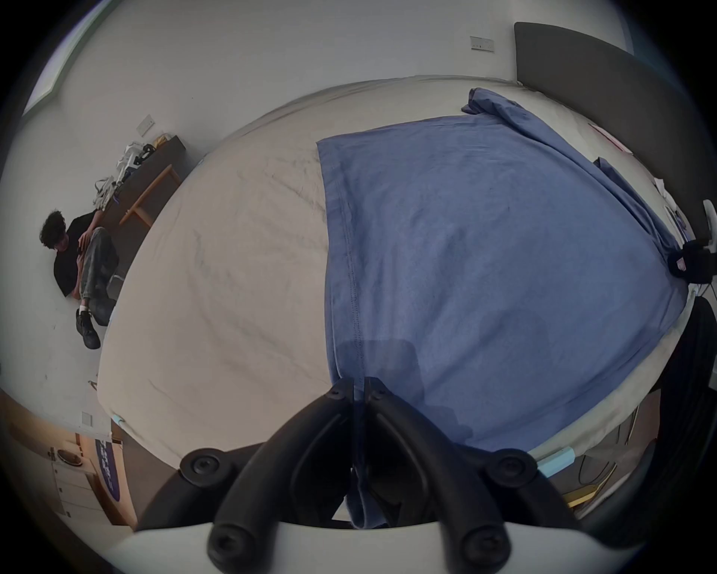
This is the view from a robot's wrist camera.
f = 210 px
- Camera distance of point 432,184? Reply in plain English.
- Roughly 23.3 cm.
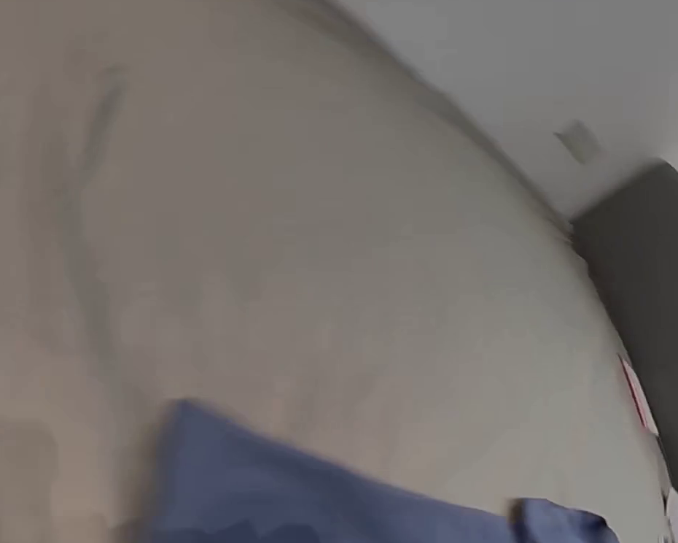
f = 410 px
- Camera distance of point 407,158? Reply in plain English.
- Roughly 59.9 cm.
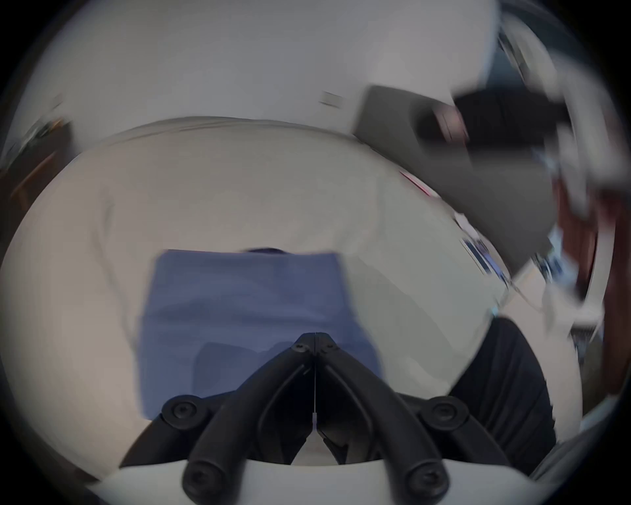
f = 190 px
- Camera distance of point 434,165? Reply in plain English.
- Roughly 81.5 cm.
